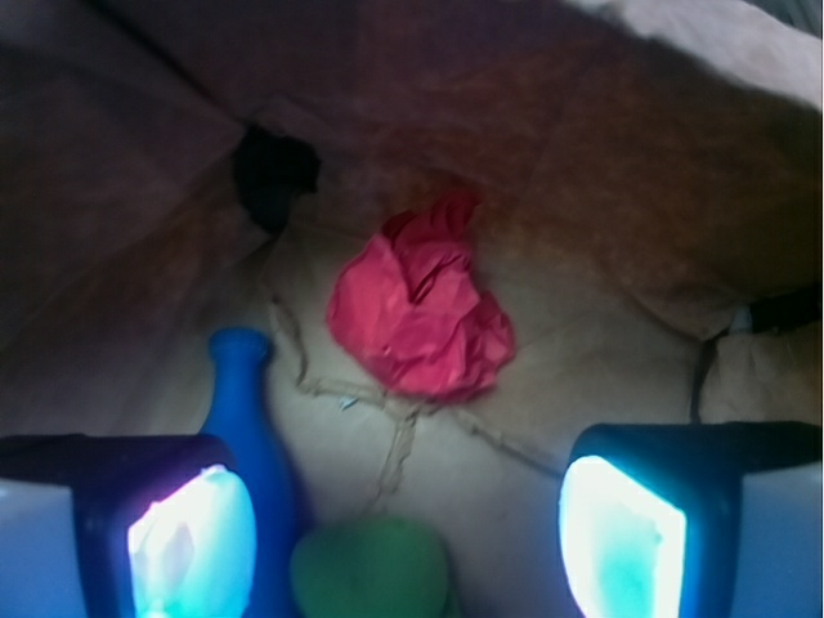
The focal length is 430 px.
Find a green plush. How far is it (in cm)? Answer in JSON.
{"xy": [376, 567], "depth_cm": 9.7}
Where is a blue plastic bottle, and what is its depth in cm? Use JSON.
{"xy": [238, 419], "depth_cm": 12.1}
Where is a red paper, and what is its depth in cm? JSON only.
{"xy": [407, 312], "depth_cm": 10.1}
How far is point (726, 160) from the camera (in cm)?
8.0
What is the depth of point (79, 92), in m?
0.067
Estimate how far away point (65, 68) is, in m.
0.062
